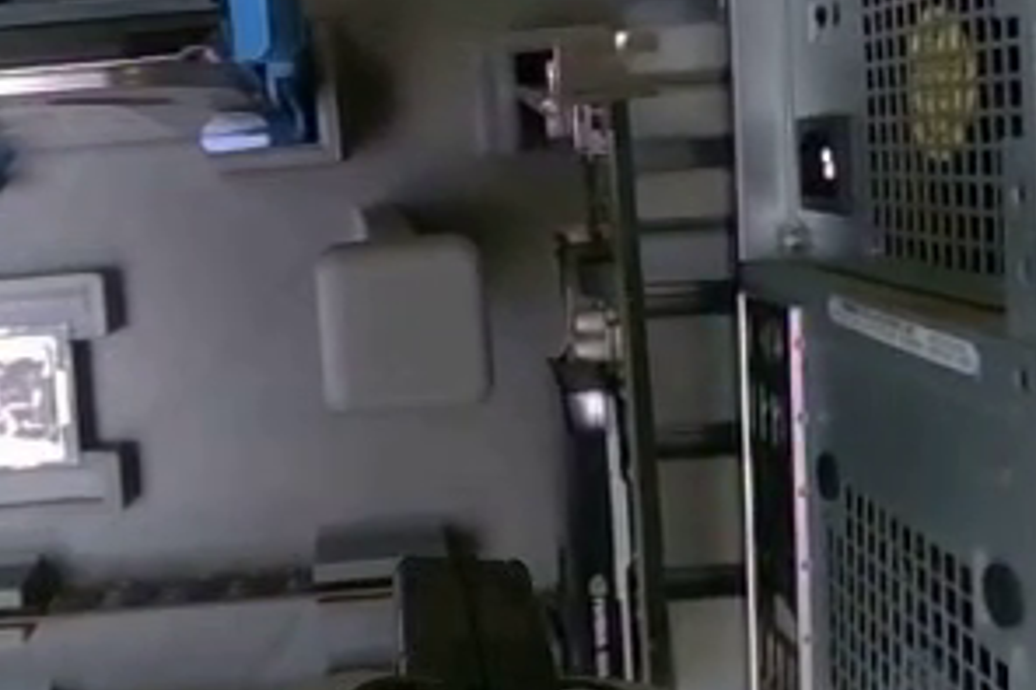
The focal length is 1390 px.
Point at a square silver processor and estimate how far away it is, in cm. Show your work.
Location: (1, 390)
Endpoints: (1, 331), (7, 468)
Span in the image = sqrt((7 - 1)**2 + (468 - 331)**2) = 137 px
Real span ~ 3.5 cm
Depth = focal length * real span / span in the image = 1390 * 3.5 / 137 = 35.5 cm
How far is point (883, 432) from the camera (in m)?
0.274
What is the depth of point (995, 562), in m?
0.228
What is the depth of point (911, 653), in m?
0.266
